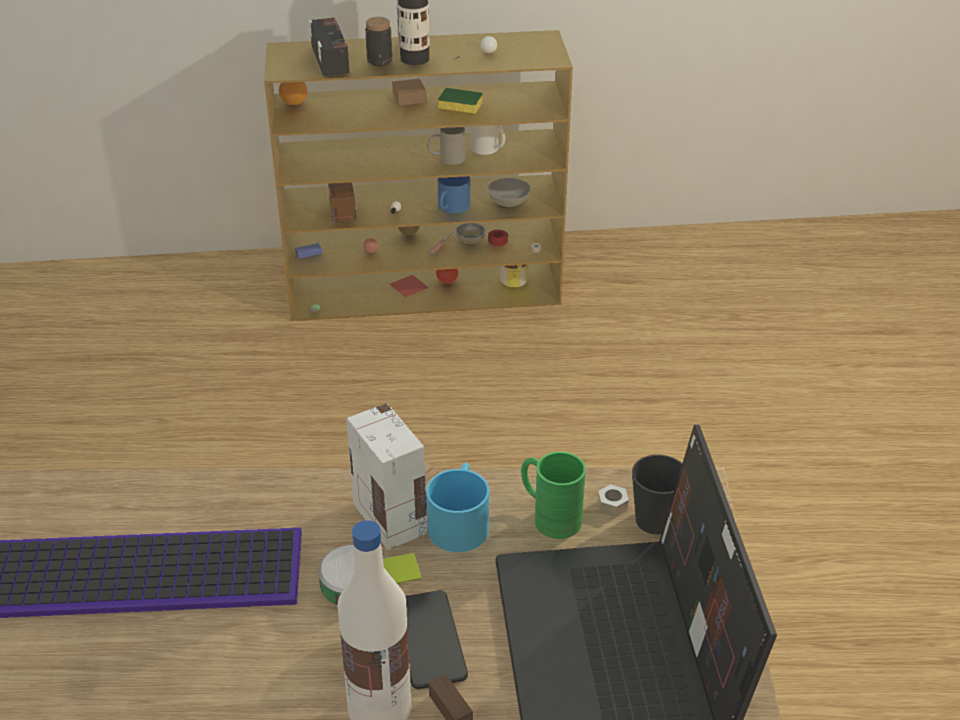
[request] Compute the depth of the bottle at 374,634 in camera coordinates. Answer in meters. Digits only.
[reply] 1.41
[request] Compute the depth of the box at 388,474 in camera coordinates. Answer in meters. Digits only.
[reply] 1.67
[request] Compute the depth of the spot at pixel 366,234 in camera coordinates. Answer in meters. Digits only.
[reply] 3.78
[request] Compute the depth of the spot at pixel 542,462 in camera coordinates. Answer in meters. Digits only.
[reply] 1.75
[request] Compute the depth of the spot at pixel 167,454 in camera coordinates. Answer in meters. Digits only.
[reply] 3.26
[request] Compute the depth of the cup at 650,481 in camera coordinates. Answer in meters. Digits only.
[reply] 1.80
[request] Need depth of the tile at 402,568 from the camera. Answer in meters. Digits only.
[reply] 1.73
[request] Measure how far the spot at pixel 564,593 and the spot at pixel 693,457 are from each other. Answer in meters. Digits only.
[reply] 0.25
